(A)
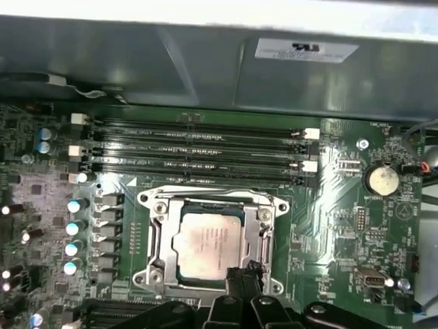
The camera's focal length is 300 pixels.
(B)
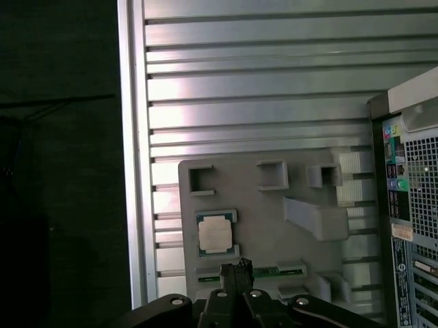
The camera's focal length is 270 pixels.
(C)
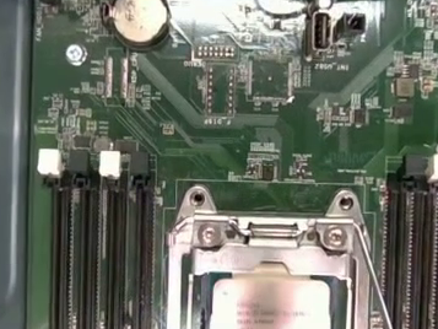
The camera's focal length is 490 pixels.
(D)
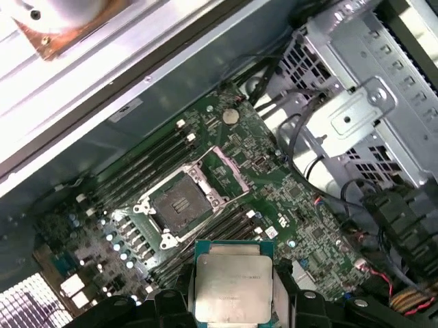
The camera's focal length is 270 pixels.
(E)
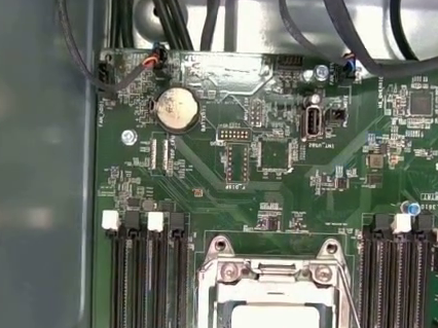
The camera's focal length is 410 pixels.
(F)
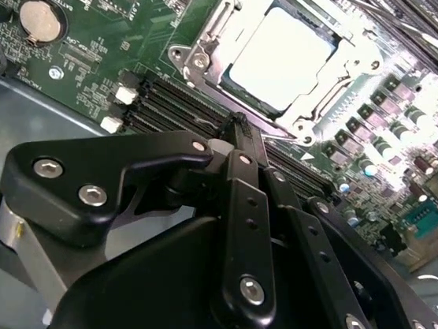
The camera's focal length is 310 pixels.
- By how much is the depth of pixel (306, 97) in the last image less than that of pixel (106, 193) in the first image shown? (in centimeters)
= 3.3
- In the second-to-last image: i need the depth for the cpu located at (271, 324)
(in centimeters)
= 19.1
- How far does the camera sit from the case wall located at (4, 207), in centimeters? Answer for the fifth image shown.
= 13.2
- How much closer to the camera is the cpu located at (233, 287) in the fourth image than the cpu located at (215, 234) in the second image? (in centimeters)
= 20.7
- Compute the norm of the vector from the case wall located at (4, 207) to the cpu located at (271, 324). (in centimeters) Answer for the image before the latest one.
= 12.7
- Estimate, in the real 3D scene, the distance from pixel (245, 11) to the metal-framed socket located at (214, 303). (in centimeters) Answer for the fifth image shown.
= 15.5
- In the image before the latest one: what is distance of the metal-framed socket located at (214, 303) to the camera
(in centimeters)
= 19.6
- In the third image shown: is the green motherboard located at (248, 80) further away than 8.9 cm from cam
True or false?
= True.
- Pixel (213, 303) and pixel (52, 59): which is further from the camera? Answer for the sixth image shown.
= pixel (52, 59)
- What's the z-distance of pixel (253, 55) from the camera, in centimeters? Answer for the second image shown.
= 38.7
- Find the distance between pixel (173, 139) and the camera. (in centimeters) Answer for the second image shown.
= 38.3
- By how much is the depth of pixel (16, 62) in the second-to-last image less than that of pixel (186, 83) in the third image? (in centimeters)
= 4.3
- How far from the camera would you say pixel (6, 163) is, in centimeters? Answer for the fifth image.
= 13.4
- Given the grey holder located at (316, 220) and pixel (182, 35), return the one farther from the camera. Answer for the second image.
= pixel (182, 35)
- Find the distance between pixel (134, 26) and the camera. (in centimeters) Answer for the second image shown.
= 38.9
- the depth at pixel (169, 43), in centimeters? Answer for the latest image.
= 16.8
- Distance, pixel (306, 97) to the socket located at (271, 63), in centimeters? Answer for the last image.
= 2.9
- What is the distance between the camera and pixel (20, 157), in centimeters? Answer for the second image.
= 120.8
